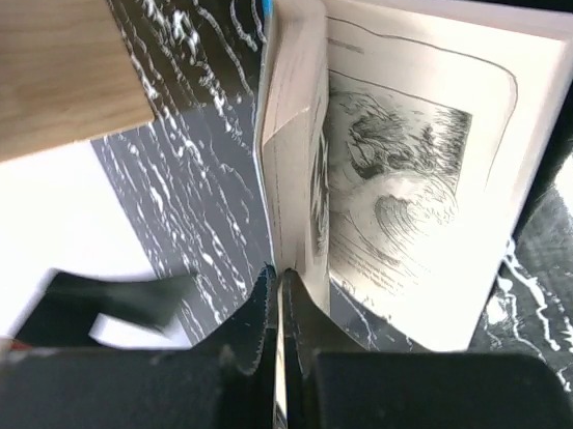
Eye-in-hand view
> Estimate the distance from the camera to point (x=226, y=400). (in cm) Just the number.
4.0
> Answer this for the image: point (x=185, y=252) closer to the camera than point (x=373, y=227)?
nope
> Estimate depth: point (x=197, y=45). (in cm) Just the number.
35.8
> Depth of point (x=153, y=384) from the viewer (cm)? Just the number.
3.1
> please estimate depth for point (x=391, y=402)
(in cm) Just the number.
3.1
> From the camera, how far is point (x=439, y=224) (cm)? Just the number.
21.5
